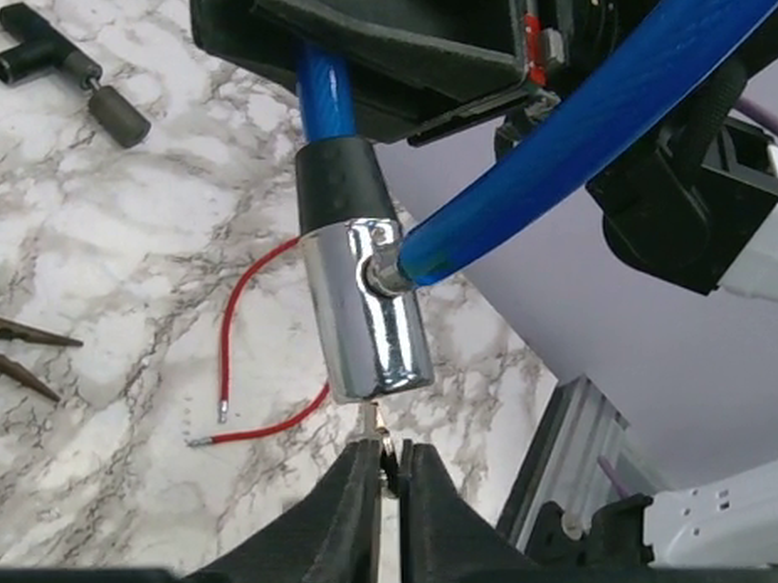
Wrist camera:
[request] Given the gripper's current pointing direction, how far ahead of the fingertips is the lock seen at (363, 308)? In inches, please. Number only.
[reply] 0.8
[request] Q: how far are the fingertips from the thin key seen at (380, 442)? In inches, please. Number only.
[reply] 0.3
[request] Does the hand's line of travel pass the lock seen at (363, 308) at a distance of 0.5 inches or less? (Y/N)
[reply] N.
